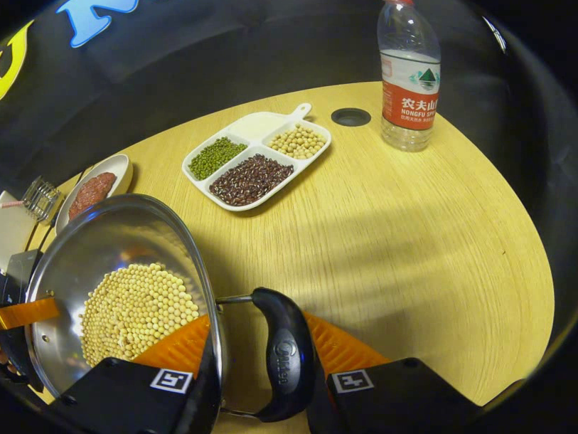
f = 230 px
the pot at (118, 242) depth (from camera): 18.8 centimeters
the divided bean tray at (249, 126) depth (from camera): 28.9 centimeters
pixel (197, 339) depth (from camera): 9.5 centimeters
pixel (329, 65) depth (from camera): 34.6 centimeters
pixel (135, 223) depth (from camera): 17.6 centimeters
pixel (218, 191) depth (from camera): 21.7 centimeters
